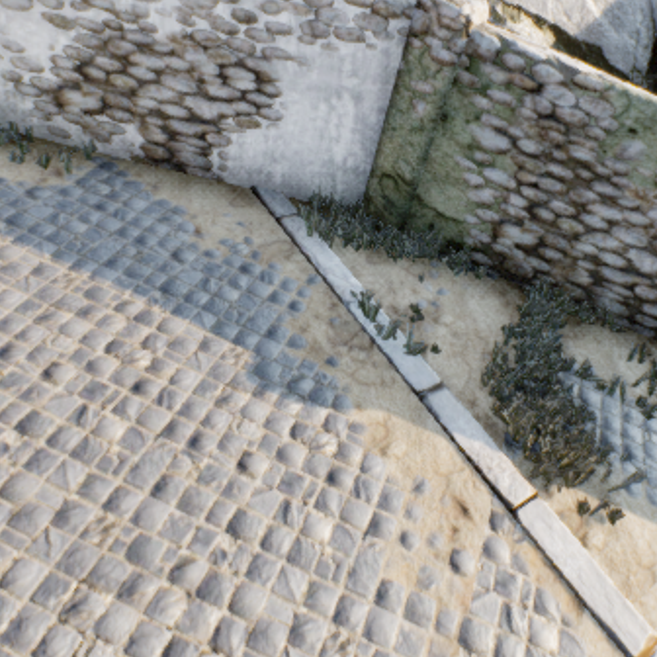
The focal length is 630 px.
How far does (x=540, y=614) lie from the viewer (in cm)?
544

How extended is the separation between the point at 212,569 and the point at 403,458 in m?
1.95

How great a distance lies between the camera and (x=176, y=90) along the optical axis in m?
7.82

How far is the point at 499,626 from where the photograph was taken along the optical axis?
5326mm

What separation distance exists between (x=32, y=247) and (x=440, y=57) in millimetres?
5043

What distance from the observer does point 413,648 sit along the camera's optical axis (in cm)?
512

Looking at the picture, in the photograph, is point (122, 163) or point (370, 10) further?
point (122, 163)

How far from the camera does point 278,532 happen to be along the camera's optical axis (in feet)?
18.2

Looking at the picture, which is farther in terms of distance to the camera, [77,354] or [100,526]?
[77,354]

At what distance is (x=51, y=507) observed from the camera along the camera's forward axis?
17.7 ft

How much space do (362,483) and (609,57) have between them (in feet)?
23.8

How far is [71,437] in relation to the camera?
5.81 meters

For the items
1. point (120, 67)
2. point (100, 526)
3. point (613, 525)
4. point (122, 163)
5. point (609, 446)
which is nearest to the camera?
point (100, 526)

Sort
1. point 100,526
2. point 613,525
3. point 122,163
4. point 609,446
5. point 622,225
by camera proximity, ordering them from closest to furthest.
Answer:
point 100,526, point 613,525, point 609,446, point 622,225, point 122,163

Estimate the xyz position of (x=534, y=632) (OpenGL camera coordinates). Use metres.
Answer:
(1.68, -2.39, -5.34)

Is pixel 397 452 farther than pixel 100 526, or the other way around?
pixel 397 452

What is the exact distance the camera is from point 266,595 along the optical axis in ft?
17.1

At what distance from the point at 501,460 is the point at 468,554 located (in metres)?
1.02

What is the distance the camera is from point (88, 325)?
664 centimetres

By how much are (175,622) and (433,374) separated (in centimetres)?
332

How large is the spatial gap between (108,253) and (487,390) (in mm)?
4551

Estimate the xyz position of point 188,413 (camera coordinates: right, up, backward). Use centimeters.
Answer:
(-126, -73, -615)

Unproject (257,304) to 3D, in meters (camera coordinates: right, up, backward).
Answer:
(-0.78, 0.32, -7.25)
